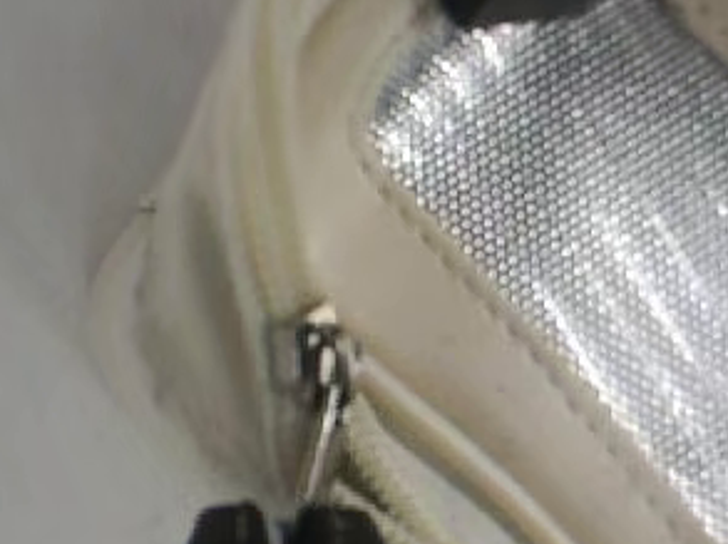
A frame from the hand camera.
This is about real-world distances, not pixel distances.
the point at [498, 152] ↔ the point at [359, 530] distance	49 millimetres
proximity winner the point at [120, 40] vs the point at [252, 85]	the point at [252, 85]
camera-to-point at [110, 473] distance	235 millimetres
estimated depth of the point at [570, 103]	142 millimetres
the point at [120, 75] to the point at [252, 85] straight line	134 millimetres
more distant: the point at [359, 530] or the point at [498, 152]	the point at [498, 152]
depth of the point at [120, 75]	247 millimetres
